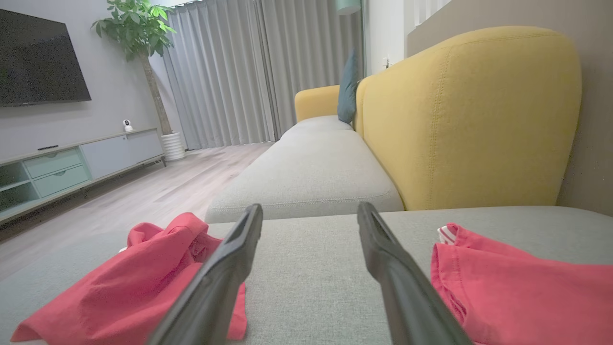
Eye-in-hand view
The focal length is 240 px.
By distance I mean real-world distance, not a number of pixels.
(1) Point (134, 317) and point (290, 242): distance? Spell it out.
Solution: twenty-one centimetres
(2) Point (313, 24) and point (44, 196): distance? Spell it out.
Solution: three hundred fifty centimetres
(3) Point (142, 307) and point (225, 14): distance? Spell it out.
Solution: four hundred twelve centimetres
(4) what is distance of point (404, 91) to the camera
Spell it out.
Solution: sixty centimetres
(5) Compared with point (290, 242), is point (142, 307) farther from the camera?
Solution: no
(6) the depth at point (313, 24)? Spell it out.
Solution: three hundred twenty-four centimetres
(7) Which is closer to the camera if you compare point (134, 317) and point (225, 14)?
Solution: point (134, 317)
